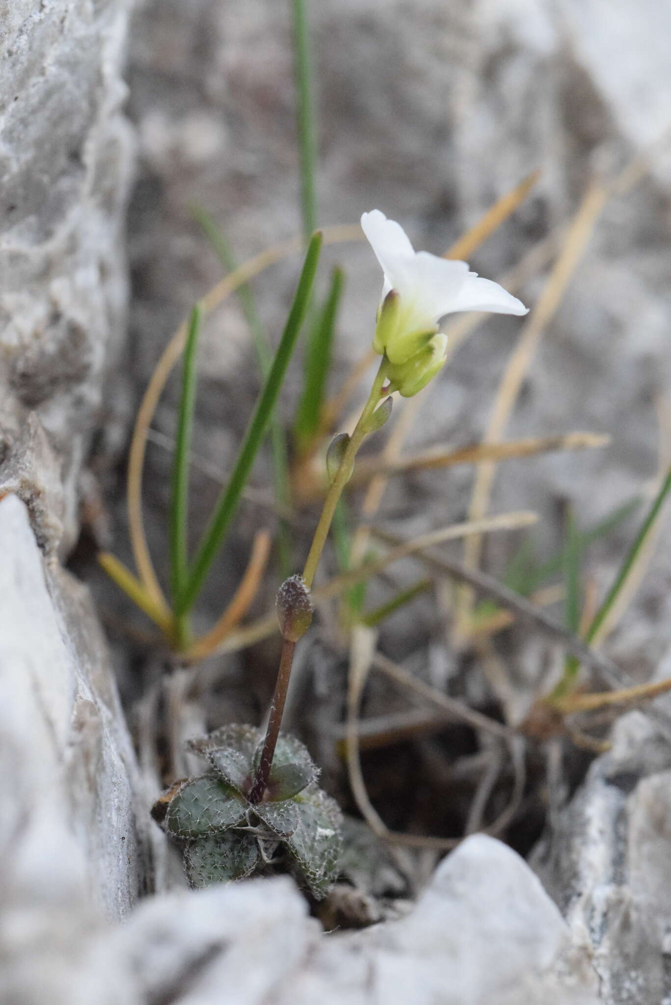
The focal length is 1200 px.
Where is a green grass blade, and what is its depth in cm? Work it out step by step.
Position in the image: (253, 433)
Edge pixels: (183, 611), (319, 234)
Span in the image = √((319 - 183)² + (611 - 234)²) = 401 px
Actual span ≈ 3.3 cm
Depth = focal length × actual span / span in the image = 1200 × 3.3 / 401 = 9.9 cm
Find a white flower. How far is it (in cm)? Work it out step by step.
Position in the image: (423, 289)
Edge pixels: (361, 225), (524, 314)
Span in the image = √((524 - 361)² + (314 - 225)²) = 186 px
Actual span ≈ 1.2 cm
Depth = focal length × actual span / span in the image = 1200 × 1.2 / 186 = 7.7 cm
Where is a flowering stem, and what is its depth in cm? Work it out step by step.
Position in the image: (307, 584)
Edge pixels: (250, 801), (382, 361)
Span in the image = √((382 - 250)² + (801 - 361)²) = 459 px
Actual span ≈ 3.1 cm
Depth = focal length × actual span / span in the image = 1200 × 3.1 / 459 = 8.1 cm
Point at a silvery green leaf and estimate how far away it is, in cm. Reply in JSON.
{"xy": [316, 840], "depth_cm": 8.4}
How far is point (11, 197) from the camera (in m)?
0.091
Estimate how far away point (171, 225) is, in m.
0.137
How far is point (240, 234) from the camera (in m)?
0.140
